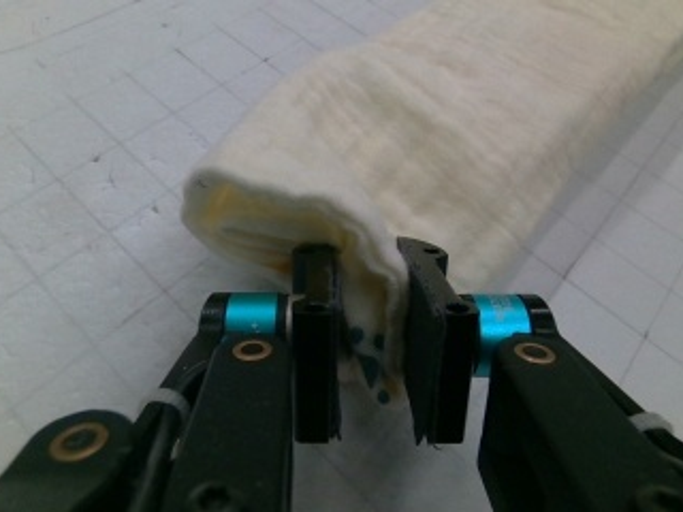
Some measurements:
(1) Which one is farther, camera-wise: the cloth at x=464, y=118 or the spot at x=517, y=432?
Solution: the cloth at x=464, y=118
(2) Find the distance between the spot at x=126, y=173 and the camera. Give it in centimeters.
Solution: 12.7 centimeters
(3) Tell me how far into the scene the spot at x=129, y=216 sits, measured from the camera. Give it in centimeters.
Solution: 12.0 centimeters
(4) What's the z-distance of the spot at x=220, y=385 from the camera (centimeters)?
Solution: 6.0 centimeters
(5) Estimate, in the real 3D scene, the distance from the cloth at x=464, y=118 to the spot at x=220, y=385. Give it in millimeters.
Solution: 92 millimeters
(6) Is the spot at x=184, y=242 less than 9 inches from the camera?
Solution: yep
